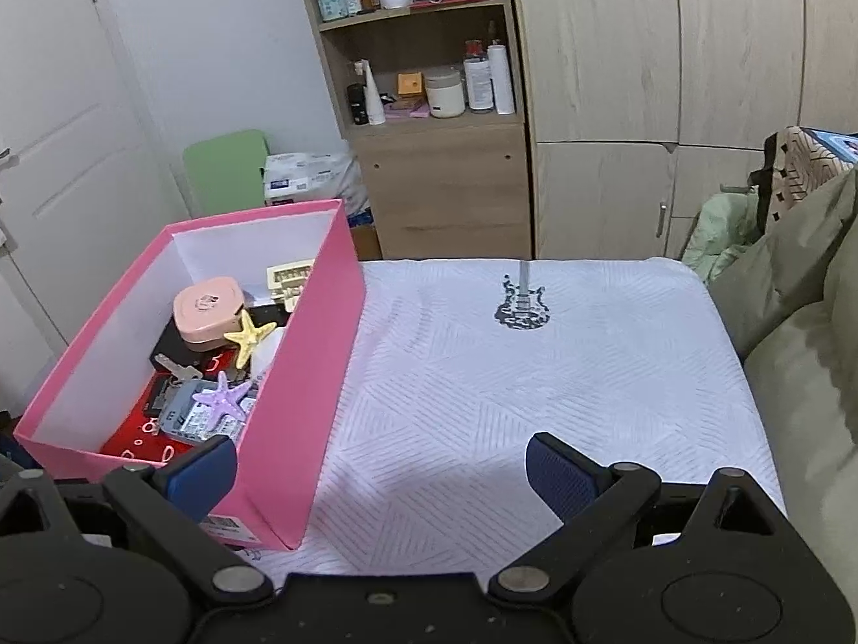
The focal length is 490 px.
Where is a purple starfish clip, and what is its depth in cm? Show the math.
Position in the image: (225, 398)
Edges: (217, 420), (224, 372)
Span in the image = √((224 − 217)² + (420 − 372)²) = 49 px
True span ≈ 4.0 cm
Distance = focal length × true span / span in the image = 490 × 4.0 / 49 = 40.0 cm
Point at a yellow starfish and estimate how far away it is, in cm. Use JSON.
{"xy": [250, 337], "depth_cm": 42.8}
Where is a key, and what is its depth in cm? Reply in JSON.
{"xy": [178, 372], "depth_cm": 42.7}
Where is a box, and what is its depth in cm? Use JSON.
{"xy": [102, 372], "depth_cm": 38.2}
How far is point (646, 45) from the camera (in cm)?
85.2
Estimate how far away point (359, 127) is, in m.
1.262
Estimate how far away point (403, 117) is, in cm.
124.6
